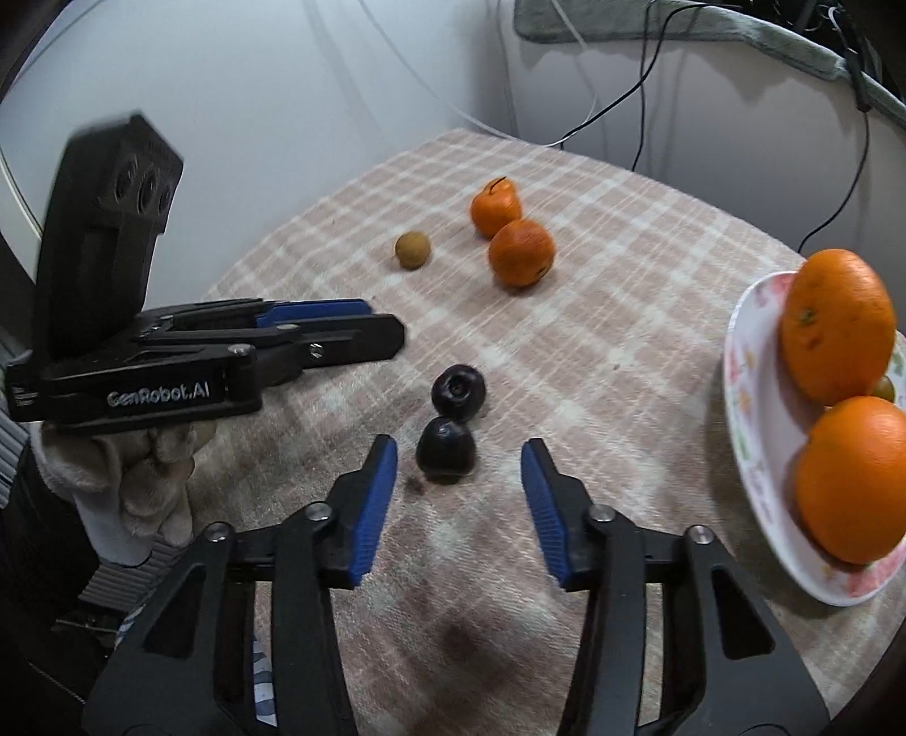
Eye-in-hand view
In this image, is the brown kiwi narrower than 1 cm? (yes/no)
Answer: No
